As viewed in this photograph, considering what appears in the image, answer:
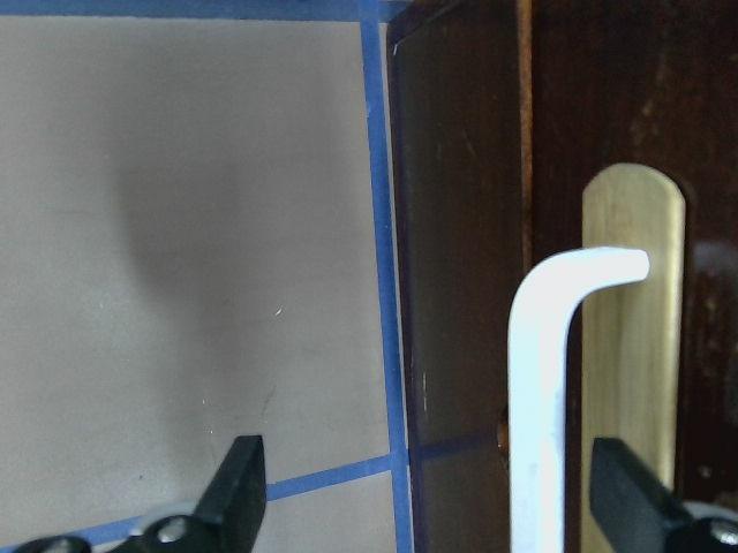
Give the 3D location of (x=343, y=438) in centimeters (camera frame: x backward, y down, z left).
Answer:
(-30.1, 9.1, 2.0)

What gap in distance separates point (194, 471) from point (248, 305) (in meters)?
0.091

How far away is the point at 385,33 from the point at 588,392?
199 mm

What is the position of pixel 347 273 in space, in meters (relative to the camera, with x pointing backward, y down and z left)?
(-0.285, -0.001, 0.016)

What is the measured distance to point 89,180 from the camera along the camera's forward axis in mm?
238

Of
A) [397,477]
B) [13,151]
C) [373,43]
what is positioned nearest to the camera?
[13,151]

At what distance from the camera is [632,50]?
0.130m

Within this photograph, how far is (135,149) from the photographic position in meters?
0.242

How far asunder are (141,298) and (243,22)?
5.39 inches

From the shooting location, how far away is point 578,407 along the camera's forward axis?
161mm

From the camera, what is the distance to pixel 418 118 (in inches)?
9.62

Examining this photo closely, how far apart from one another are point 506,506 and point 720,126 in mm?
159

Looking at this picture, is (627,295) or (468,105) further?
(468,105)

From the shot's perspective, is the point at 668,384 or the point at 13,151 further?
the point at 13,151

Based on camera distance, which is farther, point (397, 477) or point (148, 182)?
point (397, 477)

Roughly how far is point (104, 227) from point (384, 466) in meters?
0.195

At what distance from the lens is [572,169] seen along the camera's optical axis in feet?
0.506

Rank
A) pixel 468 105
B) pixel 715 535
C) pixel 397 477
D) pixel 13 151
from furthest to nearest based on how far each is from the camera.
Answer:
pixel 397 477 → pixel 13 151 → pixel 468 105 → pixel 715 535

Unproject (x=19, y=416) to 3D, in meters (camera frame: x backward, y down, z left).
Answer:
(-0.246, 0.065, 0.165)

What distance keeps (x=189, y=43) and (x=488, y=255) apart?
16.4 cm

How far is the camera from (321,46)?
0.260m

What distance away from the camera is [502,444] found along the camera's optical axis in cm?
20.8

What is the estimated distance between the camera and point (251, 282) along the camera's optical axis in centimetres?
26.9
